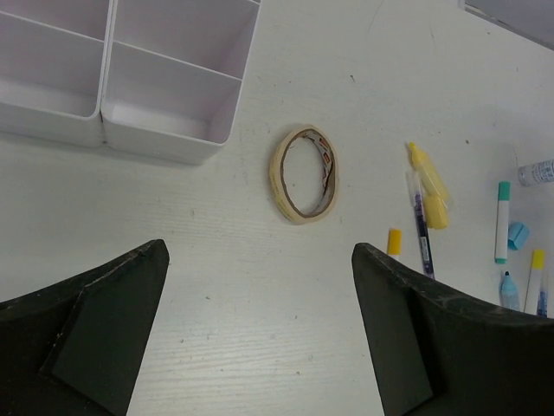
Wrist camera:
### What's the range from the camera to pixel (511,29)?
a) 116.5 cm
b) 58.9 cm
b

### Which is the closer of the two, pixel (265,250) or pixel (154,265)?
a) pixel (154,265)
b) pixel (265,250)
a

### I want to know how far pixel (145,112) is from pixel (221,342).
a) 40.8 cm
b) 22.5 cm
b

### Give the depth of pixel (471,90) relative to the camera.
a) 105.7 cm
b) 50.7 cm
b

### Camera distance of pixel (145,112)?
a) 65.6 cm
b) 31.2 cm
c) 289.1 cm
d) 137.7 cm
b

### Depth estimate for pixel (221,342), please.
a) 104.9 cm
b) 31.7 cm
c) 57.6 cm
b

### Pixel (265,250) and pixel (511,29): distance?
a) 29.7 cm
b) 14.6 cm
c) 60.7 cm
c

### How far off is pixel (336,120) from whoever took this picture?
a) 22.8 cm
b) 40.1 cm
b

